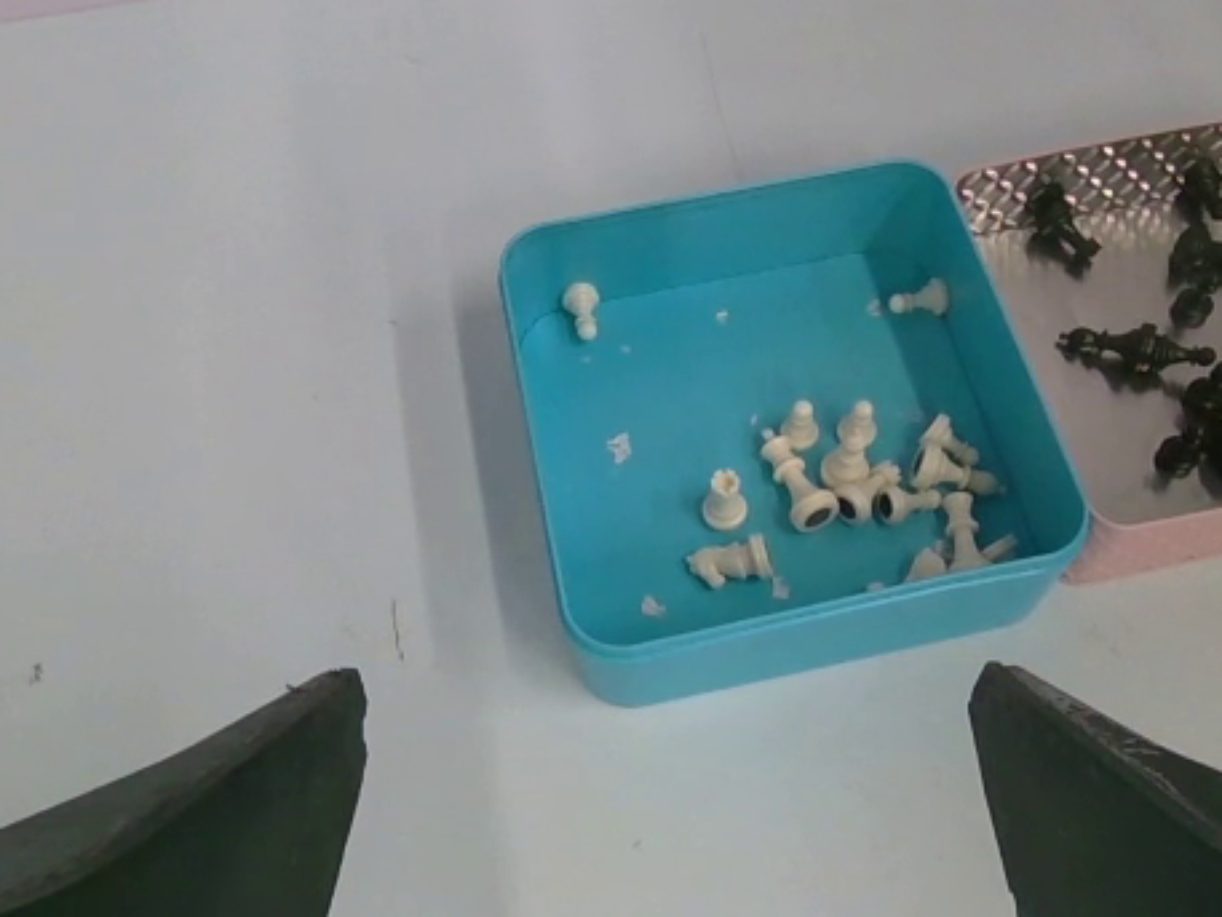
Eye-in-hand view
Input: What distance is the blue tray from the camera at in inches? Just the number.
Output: 18.1
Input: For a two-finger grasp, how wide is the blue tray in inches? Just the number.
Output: 7.7
